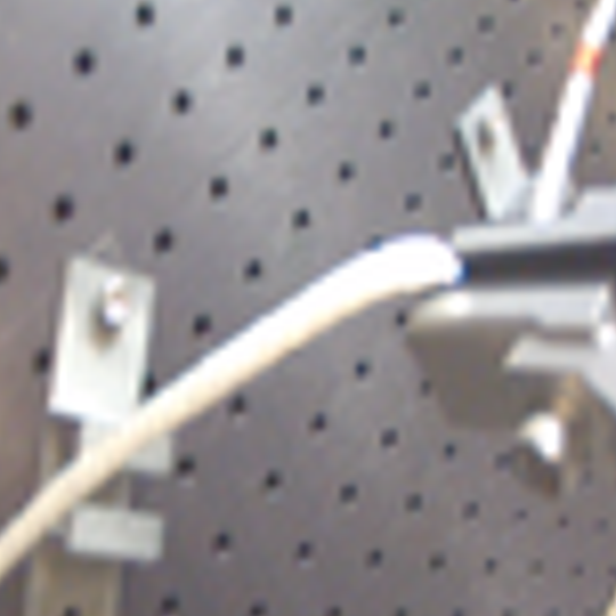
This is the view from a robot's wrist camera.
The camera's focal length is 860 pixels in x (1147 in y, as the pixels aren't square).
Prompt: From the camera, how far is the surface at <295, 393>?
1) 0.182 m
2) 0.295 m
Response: 2

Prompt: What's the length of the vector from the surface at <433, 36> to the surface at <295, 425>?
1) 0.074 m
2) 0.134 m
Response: 2

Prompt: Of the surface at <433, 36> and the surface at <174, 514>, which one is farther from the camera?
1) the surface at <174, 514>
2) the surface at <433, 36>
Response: 2

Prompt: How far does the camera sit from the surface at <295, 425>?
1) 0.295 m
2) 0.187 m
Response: 1

